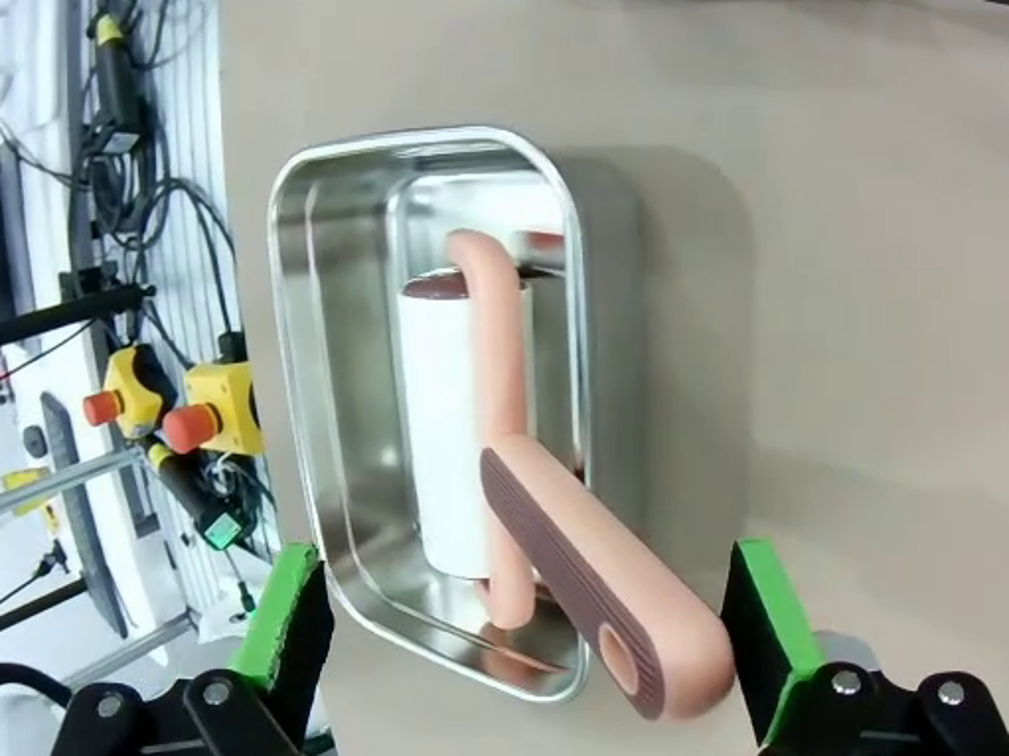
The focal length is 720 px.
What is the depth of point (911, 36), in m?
0.161
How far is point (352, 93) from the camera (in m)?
0.278
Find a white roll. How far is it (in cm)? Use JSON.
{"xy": [437, 368], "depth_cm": 22.6}
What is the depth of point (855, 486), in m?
0.204
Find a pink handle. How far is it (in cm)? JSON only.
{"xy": [476, 253], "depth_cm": 20.3}
